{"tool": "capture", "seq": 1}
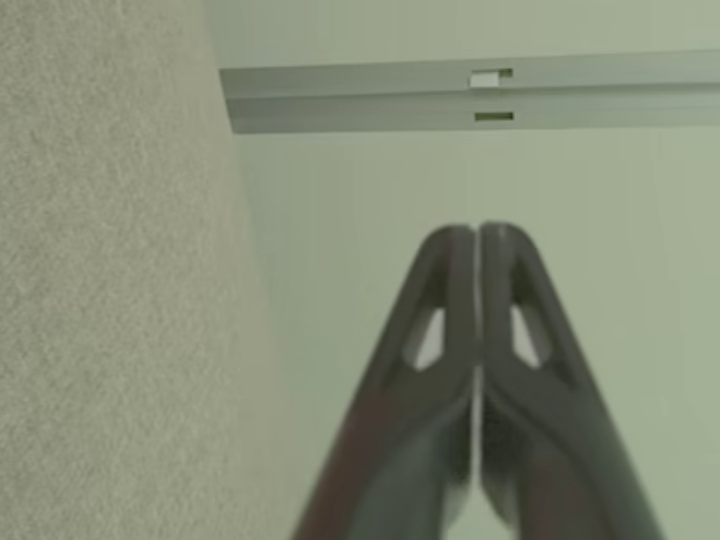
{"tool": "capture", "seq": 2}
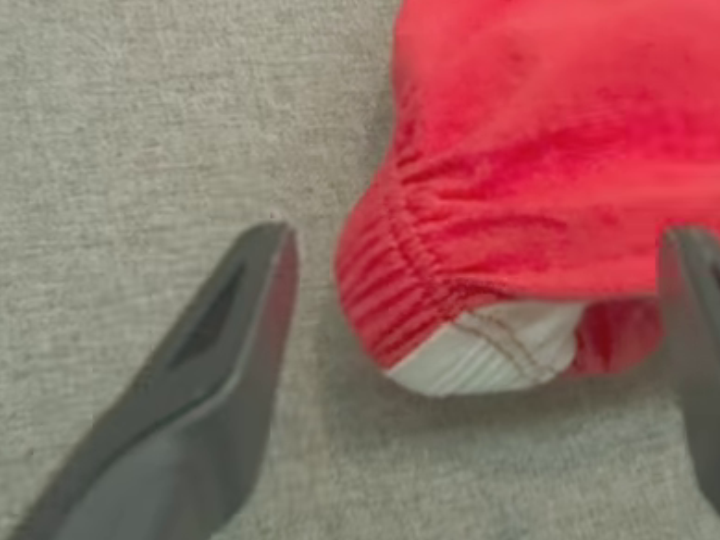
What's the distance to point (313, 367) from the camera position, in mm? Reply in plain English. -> Approximately 150 millimeters.
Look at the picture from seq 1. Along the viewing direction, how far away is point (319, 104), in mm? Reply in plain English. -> It's about 807 millimeters away.
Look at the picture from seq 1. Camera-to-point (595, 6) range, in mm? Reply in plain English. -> Roughly 707 millimeters.
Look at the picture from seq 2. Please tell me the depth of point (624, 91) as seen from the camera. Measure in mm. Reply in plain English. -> Estimated at 142 millimeters.
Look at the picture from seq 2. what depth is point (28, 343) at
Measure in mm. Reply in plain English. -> Its depth is about 142 millimeters.
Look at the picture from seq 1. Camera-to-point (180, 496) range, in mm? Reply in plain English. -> Estimated at 365 millimeters.
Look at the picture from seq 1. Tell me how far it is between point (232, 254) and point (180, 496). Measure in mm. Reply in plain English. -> roughly 113 millimeters
